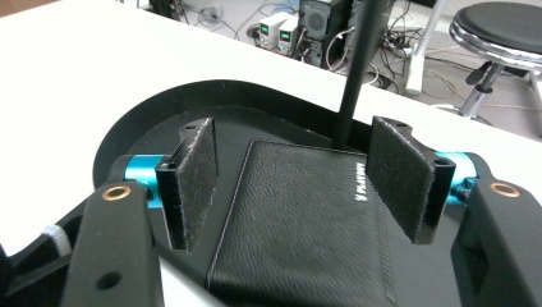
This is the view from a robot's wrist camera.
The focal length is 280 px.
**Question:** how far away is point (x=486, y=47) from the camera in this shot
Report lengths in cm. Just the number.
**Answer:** 67.7

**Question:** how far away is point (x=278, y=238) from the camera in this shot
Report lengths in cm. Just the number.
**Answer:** 15.7

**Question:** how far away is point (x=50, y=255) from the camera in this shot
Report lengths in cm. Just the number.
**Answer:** 6.4

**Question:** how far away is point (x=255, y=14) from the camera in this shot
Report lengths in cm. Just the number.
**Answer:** 203.9

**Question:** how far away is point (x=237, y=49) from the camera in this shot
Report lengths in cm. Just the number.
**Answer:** 35.2

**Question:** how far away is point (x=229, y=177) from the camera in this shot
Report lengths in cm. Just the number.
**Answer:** 20.8

